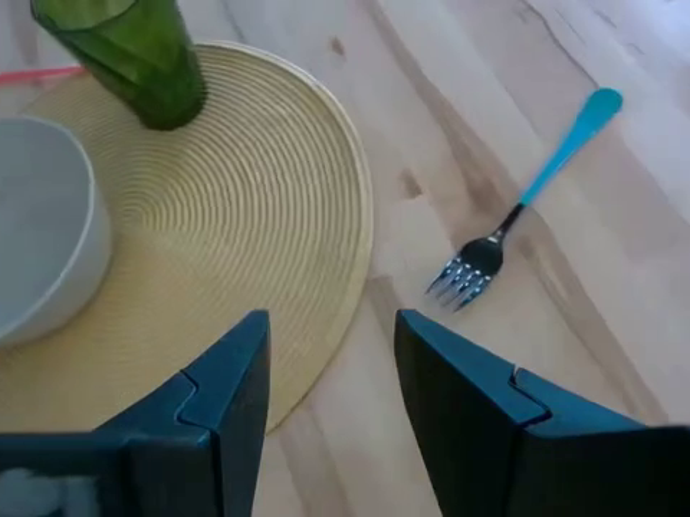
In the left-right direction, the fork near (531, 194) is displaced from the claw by 14.0cm right.
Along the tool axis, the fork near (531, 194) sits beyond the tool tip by 20.2cm.
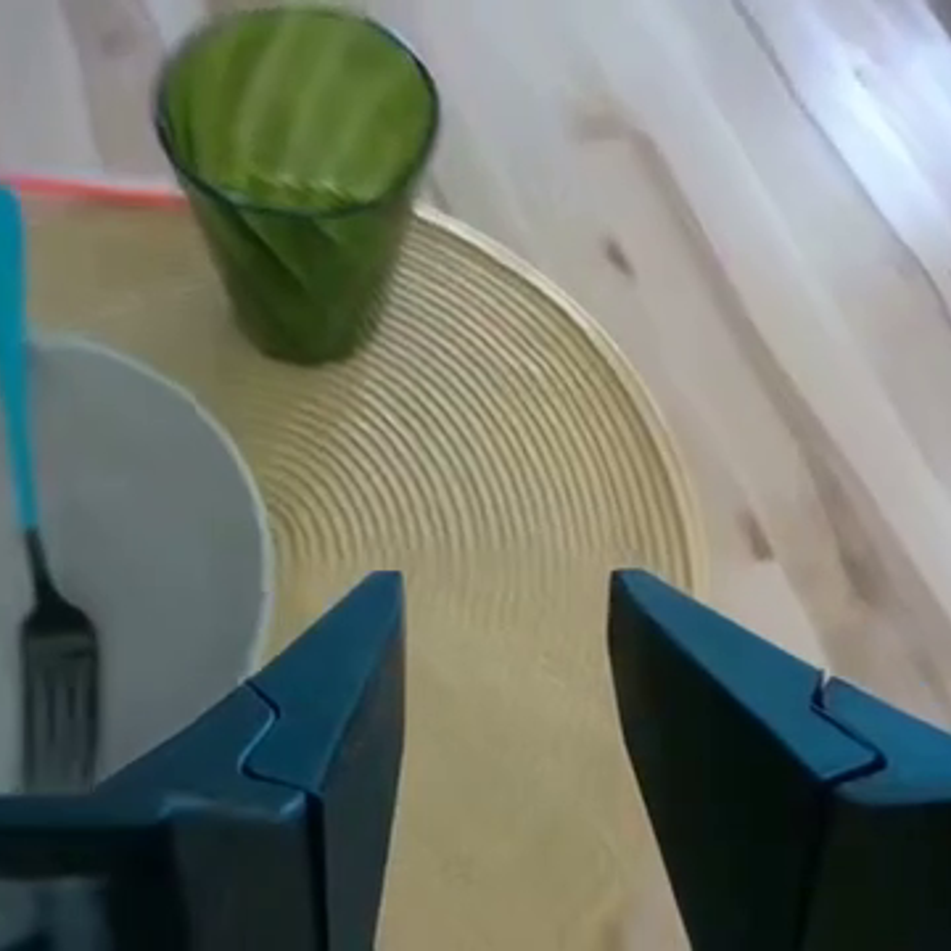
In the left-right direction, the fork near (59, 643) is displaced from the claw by 14.7cm left.
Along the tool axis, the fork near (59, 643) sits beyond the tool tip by 16.5cm.
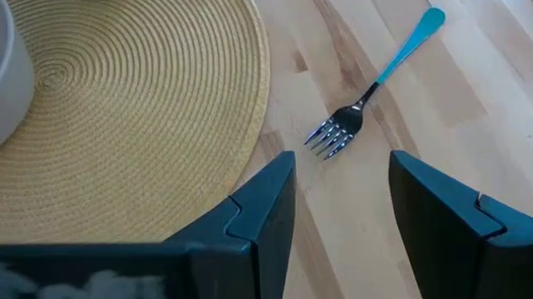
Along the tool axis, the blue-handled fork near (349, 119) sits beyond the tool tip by 17.7cm.
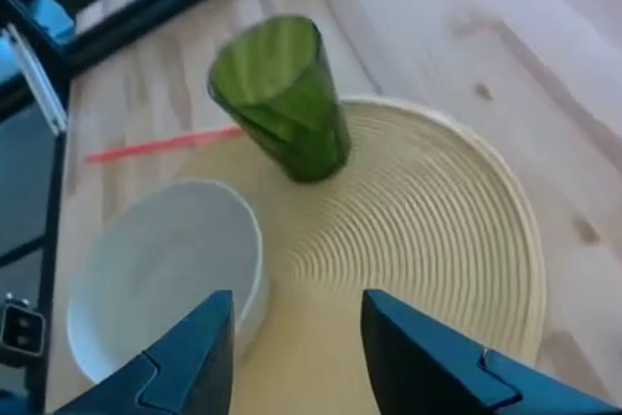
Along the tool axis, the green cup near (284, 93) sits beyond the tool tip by 23.4cm.
